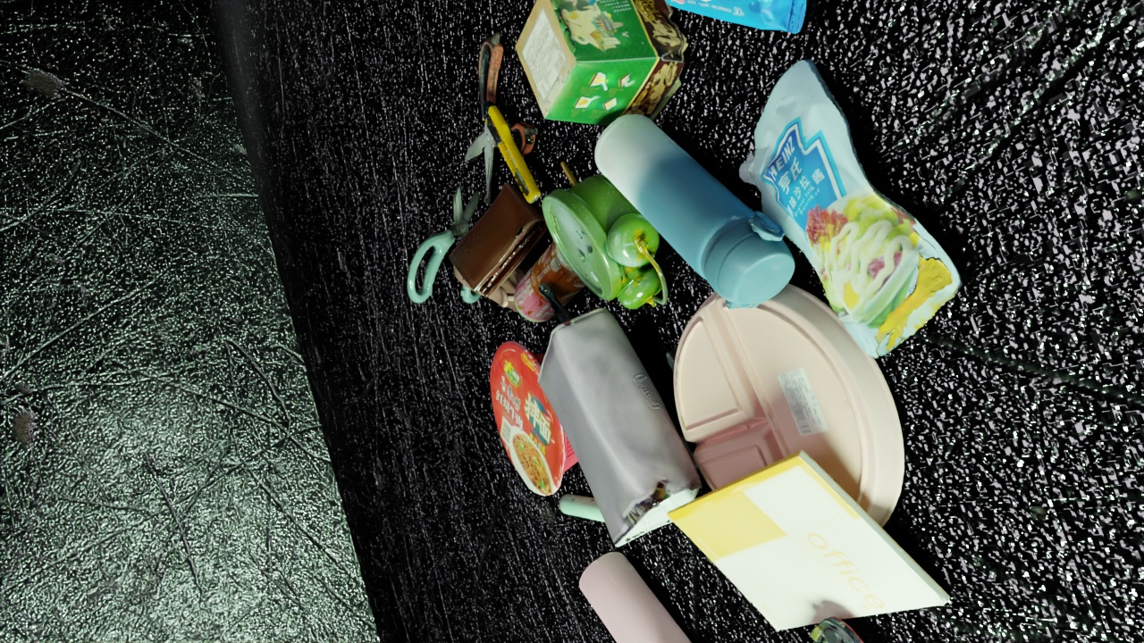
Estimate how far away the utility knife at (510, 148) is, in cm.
95.7
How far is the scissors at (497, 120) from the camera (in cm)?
101.8
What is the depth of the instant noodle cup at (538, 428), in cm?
101.0
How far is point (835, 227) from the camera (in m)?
0.540
